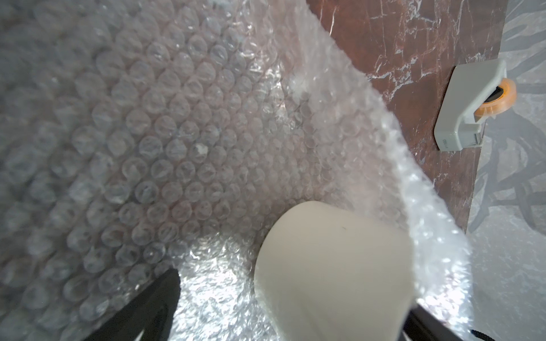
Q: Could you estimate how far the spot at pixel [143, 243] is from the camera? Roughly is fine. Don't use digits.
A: nine centimetres
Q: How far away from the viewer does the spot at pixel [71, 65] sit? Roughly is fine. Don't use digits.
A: seven centimetres
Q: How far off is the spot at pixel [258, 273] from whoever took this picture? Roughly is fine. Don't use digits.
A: twelve centimetres
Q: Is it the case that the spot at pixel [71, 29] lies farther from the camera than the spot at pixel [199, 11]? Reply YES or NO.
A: NO
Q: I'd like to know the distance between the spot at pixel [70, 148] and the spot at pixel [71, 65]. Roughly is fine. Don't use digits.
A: three centimetres
